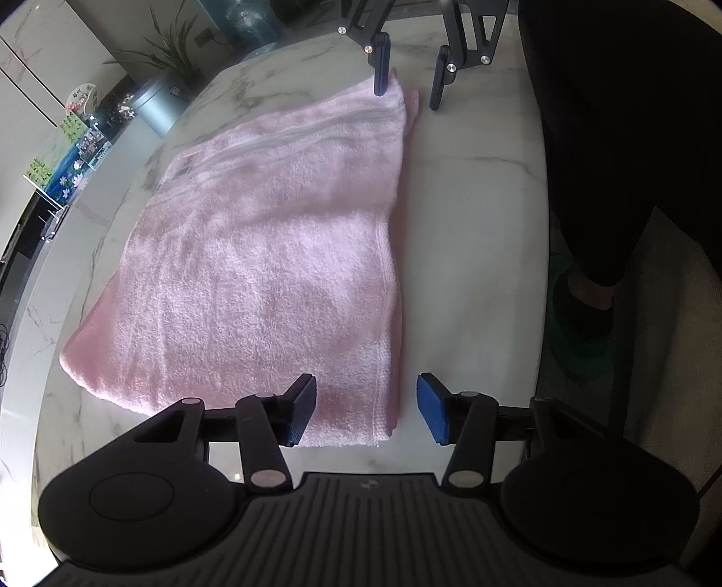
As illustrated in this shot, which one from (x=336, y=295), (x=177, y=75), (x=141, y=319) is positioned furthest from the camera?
(x=177, y=75)

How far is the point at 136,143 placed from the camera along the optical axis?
1094mm

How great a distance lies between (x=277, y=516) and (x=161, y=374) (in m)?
0.181

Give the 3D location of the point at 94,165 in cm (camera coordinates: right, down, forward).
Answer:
(-116.6, -58.8, 100.7)

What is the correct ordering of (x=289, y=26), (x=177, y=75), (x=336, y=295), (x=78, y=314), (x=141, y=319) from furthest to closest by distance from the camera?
(x=289, y=26), (x=177, y=75), (x=78, y=314), (x=141, y=319), (x=336, y=295)

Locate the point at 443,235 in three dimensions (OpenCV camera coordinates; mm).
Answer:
(43, -37, 179)

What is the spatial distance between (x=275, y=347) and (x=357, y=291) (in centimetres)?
5.2

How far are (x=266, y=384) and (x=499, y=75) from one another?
0.976ft

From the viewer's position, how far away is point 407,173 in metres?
0.208

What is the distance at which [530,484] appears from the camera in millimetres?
54

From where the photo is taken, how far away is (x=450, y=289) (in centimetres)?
16.4

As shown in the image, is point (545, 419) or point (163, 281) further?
point (163, 281)

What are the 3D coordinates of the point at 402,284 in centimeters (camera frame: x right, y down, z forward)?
(1.9, -0.9, 17.5)

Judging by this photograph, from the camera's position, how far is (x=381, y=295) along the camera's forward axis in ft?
0.525

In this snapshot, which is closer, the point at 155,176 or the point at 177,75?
the point at 155,176

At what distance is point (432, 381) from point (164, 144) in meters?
0.535

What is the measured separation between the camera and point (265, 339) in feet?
0.567

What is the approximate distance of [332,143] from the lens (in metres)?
0.224

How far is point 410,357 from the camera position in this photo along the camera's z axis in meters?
0.157

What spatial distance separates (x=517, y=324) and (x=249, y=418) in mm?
121

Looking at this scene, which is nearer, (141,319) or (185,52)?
(141,319)

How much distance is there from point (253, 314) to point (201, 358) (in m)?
0.044

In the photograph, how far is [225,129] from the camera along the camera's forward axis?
343 millimetres
